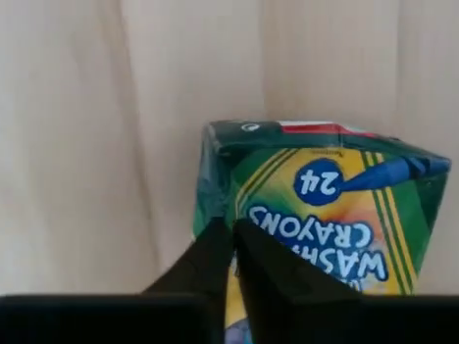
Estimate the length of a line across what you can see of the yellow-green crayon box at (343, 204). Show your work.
True size ≈ 7.7 cm
Endpoints: (201, 160), (430, 231)
Size in the image = √((430 - 201)² + (231 - 160)²) = 240 px
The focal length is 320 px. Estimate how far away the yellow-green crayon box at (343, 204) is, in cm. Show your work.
Distance = focal length · true size / size in the image = 320 · 7.7 / 240 = 10.3 cm
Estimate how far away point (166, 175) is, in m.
0.12
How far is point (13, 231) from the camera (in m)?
0.12
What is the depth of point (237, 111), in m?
0.11
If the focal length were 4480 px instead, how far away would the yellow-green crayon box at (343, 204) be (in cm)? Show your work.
Distance = focal length · true size / size in the image = 4480 · 7.7 / 240 = 143.7 cm
